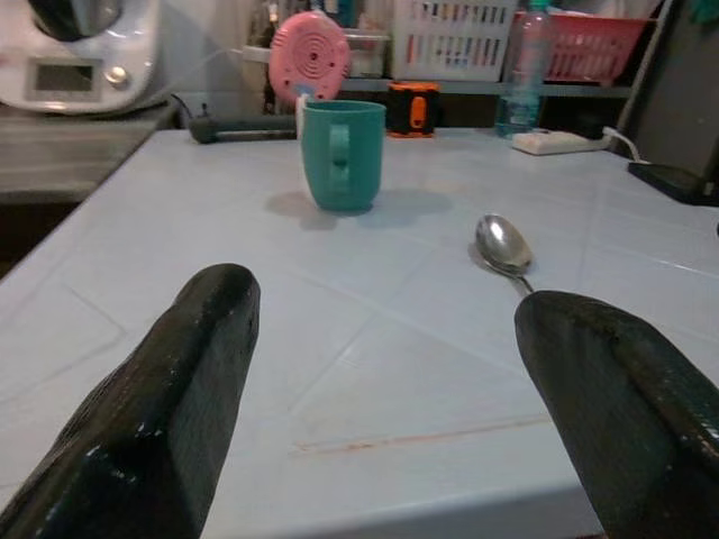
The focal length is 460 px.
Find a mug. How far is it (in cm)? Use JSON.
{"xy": [343, 131], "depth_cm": 37.7}
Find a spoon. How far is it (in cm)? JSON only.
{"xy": [502, 247], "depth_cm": 34.5}
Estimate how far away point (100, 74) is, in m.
0.80
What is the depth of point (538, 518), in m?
0.19
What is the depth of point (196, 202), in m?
0.46
